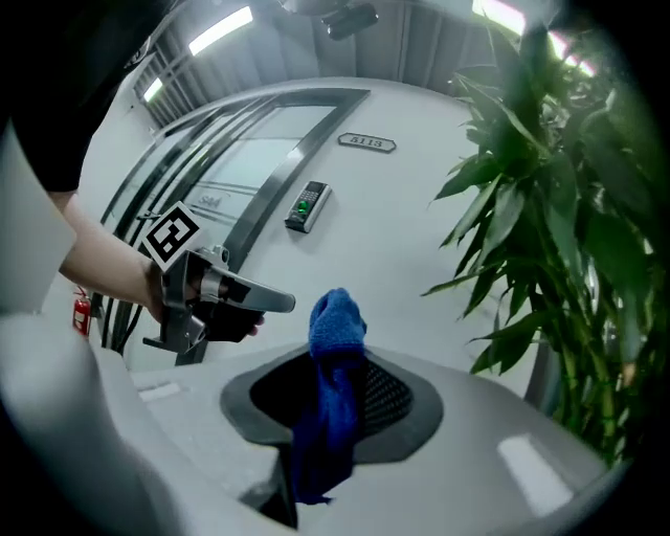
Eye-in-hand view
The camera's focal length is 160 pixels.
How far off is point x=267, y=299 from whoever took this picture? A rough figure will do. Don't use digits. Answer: One hundred sixty-two millimetres.
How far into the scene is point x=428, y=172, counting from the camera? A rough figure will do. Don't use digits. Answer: Five hundred thirteen millimetres.
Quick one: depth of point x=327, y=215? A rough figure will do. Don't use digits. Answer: Four hundred eighty-one millimetres.
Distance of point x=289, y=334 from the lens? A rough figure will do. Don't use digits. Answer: Three hundred seventy-seven millimetres.
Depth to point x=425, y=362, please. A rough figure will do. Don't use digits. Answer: Three hundred thirty millimetres.
